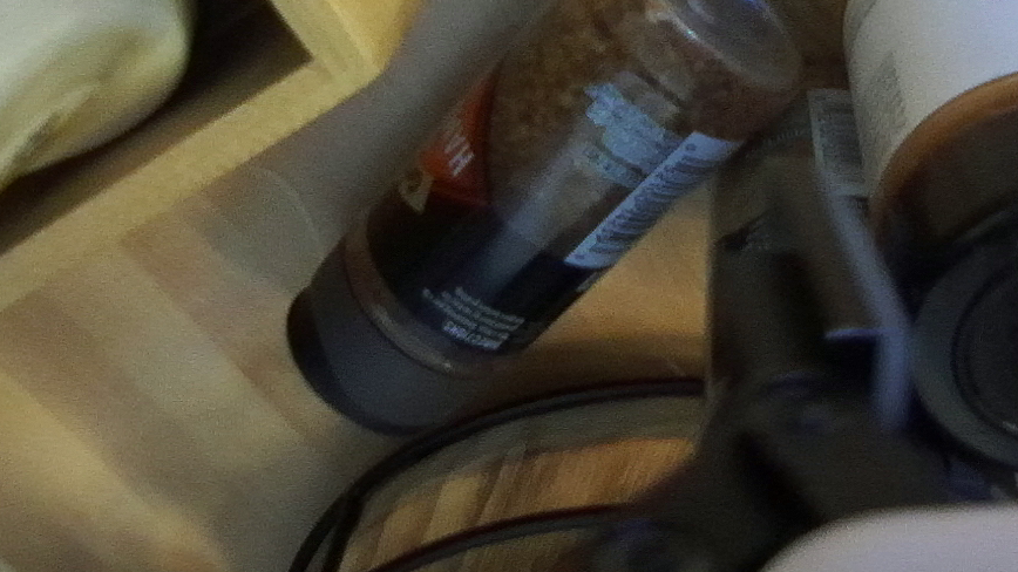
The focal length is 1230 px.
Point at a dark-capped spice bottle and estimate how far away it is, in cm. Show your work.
Position in the image: (562, 179)
Opposite edges: (460, 106), (630, 248)
Apparent size = √((630 - 460)² + (248 - 106)²) = 222 px
True size ≈ 4.0 cm
Distance = focal length · true size / apparent size = 1230 · 4.0 / 222 = 22.2 cm
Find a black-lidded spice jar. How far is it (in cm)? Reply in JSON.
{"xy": [995, 29], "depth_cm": 16.2}
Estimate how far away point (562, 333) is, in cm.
28.5
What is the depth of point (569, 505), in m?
0.265
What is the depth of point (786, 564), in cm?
8.2
